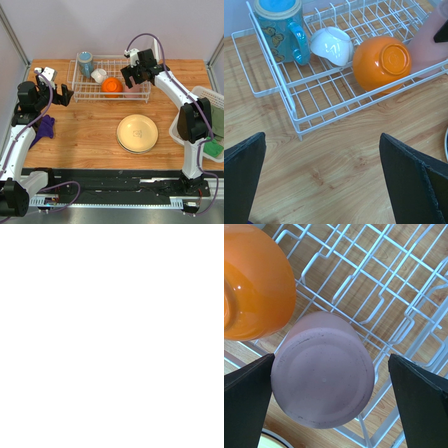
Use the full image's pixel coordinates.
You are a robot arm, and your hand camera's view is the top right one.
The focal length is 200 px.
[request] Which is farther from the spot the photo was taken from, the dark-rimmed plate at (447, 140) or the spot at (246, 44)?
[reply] spot at (246, 44)
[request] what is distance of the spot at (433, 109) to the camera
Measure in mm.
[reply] 463
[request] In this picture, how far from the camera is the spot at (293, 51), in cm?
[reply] 40.8
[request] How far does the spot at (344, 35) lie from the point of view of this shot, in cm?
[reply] 41.2
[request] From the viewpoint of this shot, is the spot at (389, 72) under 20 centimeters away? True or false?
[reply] false
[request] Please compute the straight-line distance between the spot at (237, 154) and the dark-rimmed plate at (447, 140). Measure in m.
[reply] 0.407
